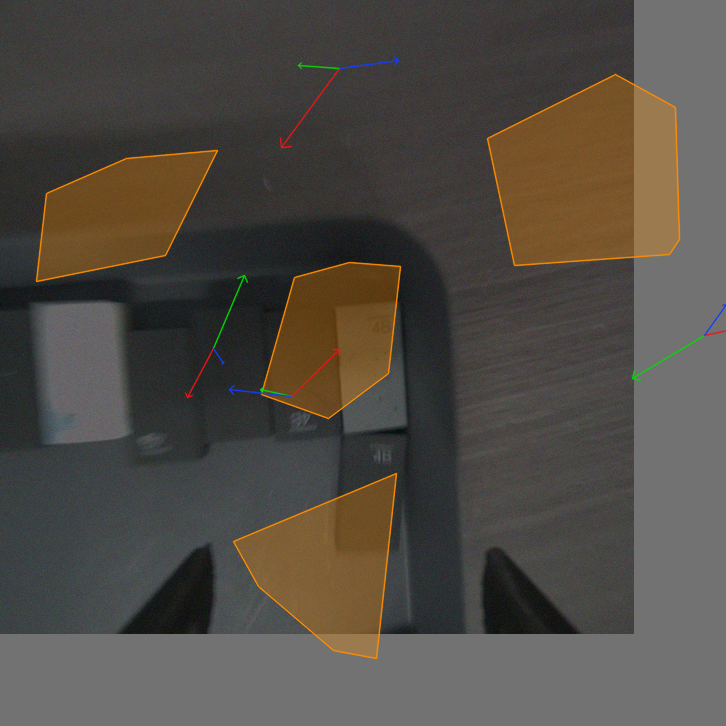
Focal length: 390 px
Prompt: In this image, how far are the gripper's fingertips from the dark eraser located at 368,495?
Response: Roughly 6.0 cm.

